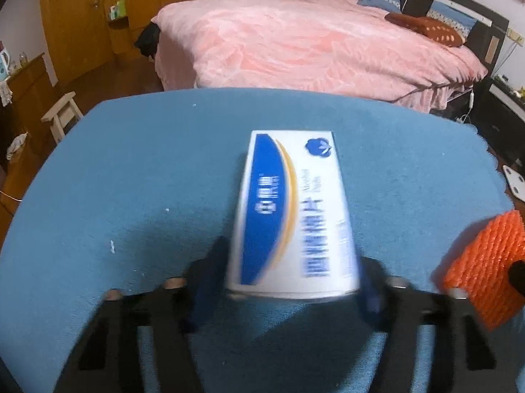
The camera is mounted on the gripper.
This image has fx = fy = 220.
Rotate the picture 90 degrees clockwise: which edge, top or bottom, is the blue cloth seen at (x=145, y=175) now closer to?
Top.
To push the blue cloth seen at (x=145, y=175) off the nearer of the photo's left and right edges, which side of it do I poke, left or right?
Right.
